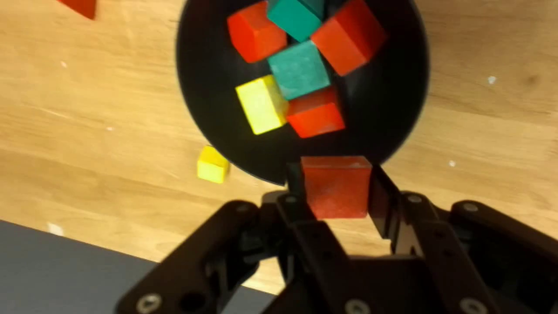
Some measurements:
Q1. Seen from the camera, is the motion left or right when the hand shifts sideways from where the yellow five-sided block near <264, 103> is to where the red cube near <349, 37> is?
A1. right

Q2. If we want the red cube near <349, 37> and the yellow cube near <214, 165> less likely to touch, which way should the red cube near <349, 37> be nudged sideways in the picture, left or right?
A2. right

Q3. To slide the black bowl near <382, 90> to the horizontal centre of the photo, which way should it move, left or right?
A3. left

